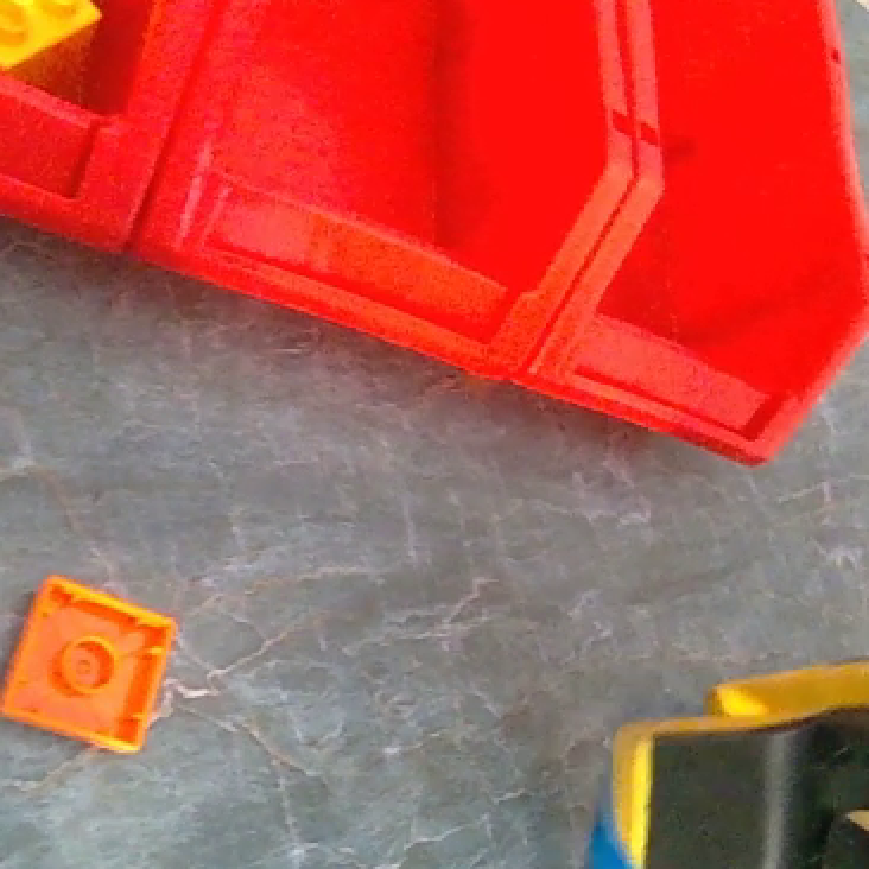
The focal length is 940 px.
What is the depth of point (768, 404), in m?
0.326
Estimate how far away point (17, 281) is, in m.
0.237
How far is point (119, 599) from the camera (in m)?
0.231
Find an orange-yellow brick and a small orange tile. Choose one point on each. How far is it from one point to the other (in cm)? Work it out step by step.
Orange-yellow brick: pixel (5, 8), depth: about 20.6 cm
Small orange tile: pixel (89, 661), depth: about 21.6 cm
Gap across the image: about 14.7 cm
Depth gap = 21.6 - 20.6 = 1.0 cm
Distance = sqrt(gap across the image^2 + depth gap^2) = sqrt(14.7^2 + 1.0^2) = 14.7 cm
